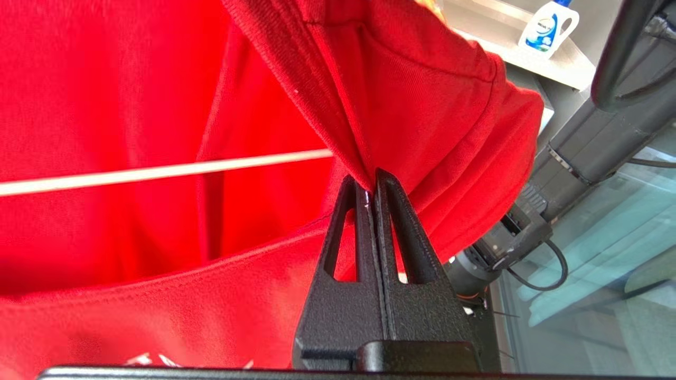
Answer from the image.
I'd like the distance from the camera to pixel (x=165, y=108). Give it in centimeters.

16.1cm

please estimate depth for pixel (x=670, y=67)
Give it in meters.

0.247m

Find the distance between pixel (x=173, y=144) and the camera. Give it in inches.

6.7in

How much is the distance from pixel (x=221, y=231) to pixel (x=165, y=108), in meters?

0.069m

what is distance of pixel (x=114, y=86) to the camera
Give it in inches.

6.0in

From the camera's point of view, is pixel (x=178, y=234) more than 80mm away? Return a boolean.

true

